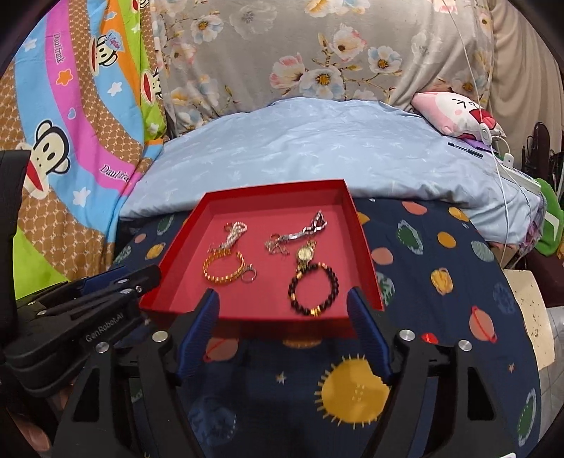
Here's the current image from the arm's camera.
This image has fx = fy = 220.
(1) Estimate the distance from the camera to the surface at x=423, y=154. [centimeters] A rough figure will do.
Solution: Roughly 45 cm
(2) Tell me how far into the scene the surface at x=284, y=136 sits, measured from the camera. [centimeters] A rough figure will do.
Solution: Roughly 61 cm
(3) Depth reading at the surface at x=390, y=306? [centimeters] A rough figure will do.
Solution: Roughly 21 cm
(4) What is the true 3D distance from the surface at x=176, y=215 to the surface at x=423, y=154? [centimeters] A rough figure will do.
Solution: Roughly 60 cm
(5) Looking at this photo, what's the depth of the surface at x=337, y=87? [centimeters] A rough figure will do.
Solution: Roughly 85 cm
(6) Give the range difference of the surface at x=341, y=118 relative to the surface at x=176, y=215. [centimeters] A rough figure will do.
Solution: Roughly 34 cm
